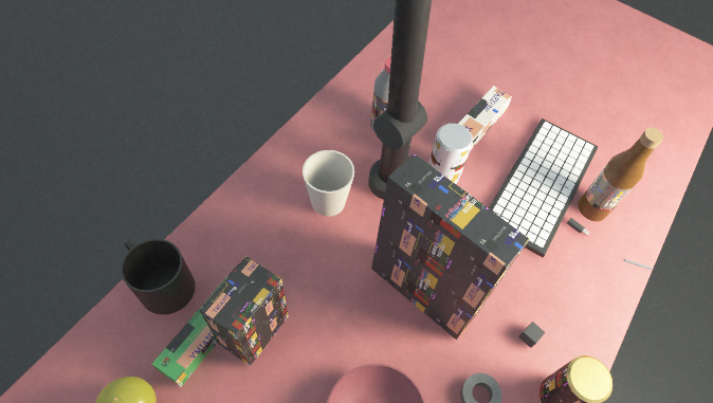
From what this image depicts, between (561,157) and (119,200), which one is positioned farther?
(119,200)

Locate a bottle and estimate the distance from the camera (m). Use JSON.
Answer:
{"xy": [618, 177], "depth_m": 0.896}

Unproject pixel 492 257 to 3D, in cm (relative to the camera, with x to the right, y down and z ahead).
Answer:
(16.4, 6.7, 63.9)

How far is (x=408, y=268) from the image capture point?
0.827 m

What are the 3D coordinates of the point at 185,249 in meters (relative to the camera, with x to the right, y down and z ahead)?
(-0.291, 0.081, 0.942)

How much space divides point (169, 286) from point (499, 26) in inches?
37.49

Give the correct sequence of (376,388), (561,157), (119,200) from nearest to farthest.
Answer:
1. (376,388)
2. (561,157)
3. (119,200)

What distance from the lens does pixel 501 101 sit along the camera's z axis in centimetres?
110.4

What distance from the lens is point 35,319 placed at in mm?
1756

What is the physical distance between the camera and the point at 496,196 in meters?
1.013

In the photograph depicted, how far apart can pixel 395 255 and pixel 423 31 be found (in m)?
0.335

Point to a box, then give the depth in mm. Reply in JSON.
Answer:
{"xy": [441, 245], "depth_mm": 709}

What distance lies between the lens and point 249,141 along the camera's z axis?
215.9 centimetres

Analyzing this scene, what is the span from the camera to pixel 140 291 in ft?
2.618

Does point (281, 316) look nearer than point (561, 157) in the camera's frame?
Yes

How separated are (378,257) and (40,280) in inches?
56.22

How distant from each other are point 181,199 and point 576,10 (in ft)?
4.759

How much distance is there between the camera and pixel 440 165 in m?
0.975

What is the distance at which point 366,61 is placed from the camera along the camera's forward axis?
1.197m
